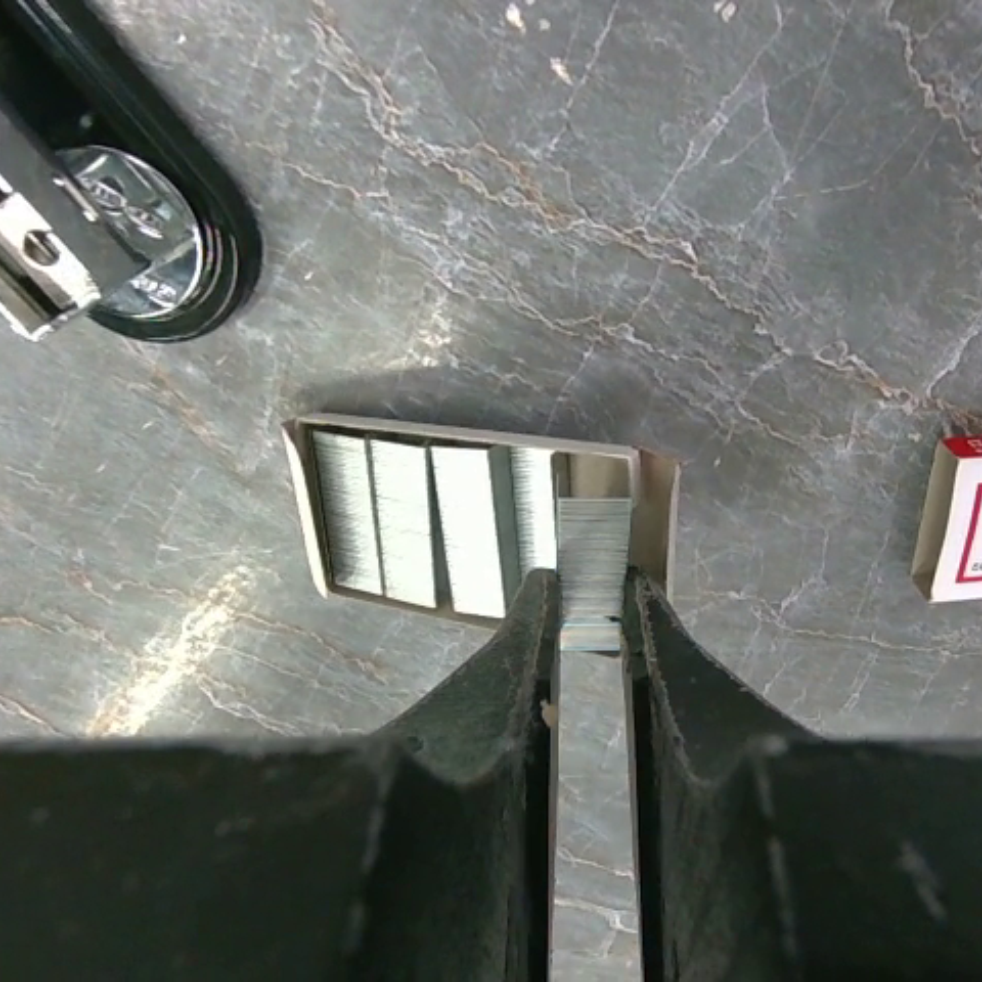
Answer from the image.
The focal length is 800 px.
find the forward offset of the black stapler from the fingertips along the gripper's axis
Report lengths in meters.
Still 0.032m.
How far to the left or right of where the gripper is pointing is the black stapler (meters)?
Close to 0.076m to the left.
